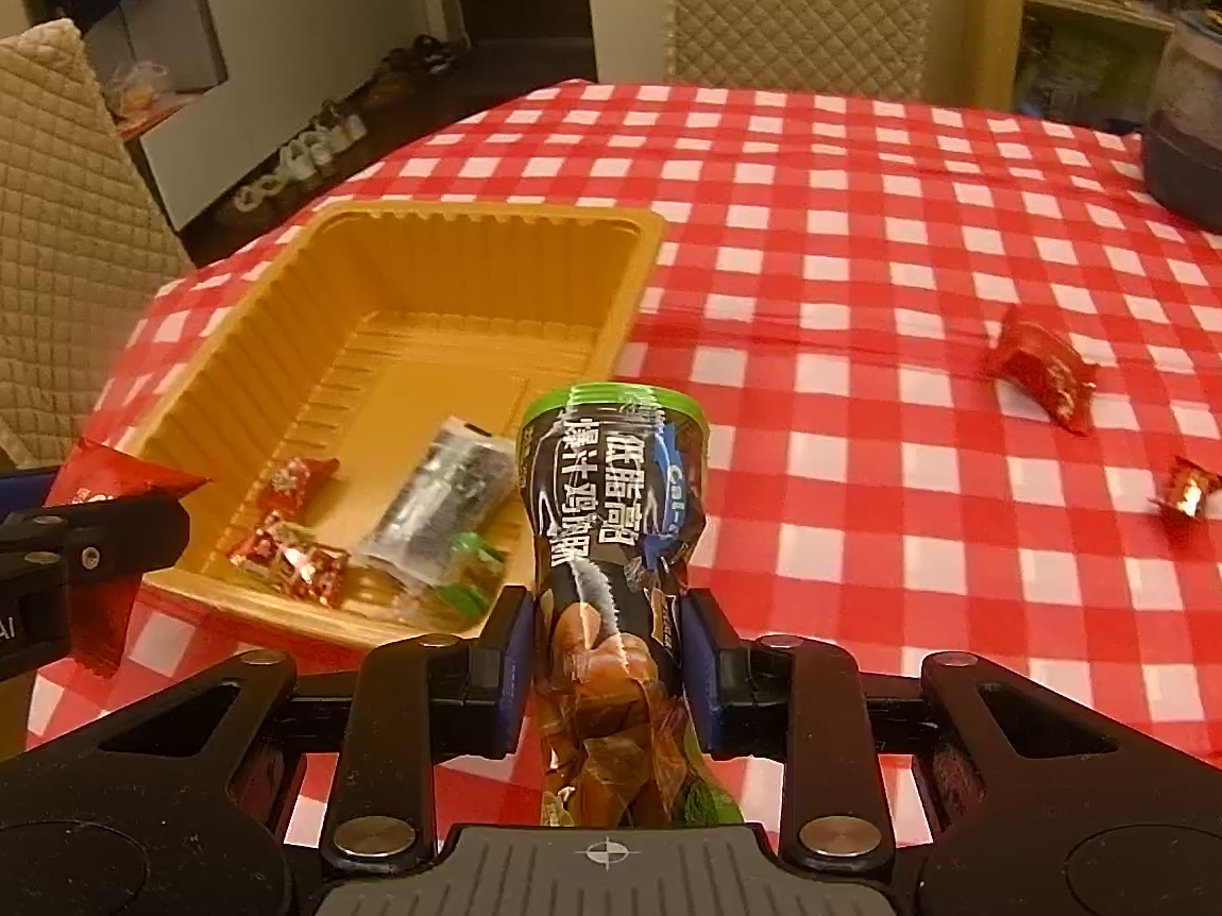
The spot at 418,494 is 0.9 in above the table.
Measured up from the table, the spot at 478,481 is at 0.8 in.
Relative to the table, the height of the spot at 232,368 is 2.0 in.
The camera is 10.8 in above the table.
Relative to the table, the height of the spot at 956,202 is 0.0 in.
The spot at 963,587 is 0.0 in above the table.
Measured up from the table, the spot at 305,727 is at 7.6 in.
